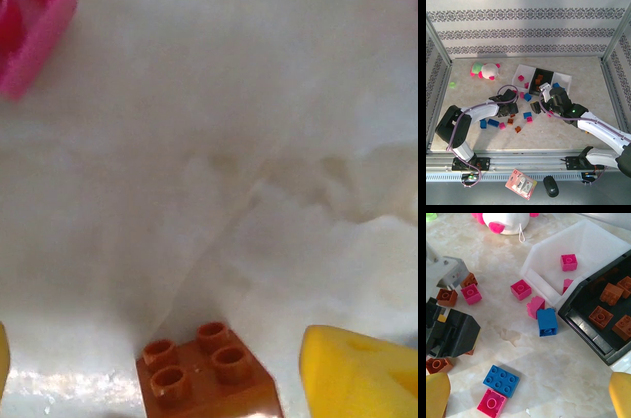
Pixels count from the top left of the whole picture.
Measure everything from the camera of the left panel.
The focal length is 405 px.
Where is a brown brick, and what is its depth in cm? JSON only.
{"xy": [211, 393], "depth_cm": 9.7}
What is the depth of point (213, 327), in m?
0.12
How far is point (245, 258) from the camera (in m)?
0.12
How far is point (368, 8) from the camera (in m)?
0.12
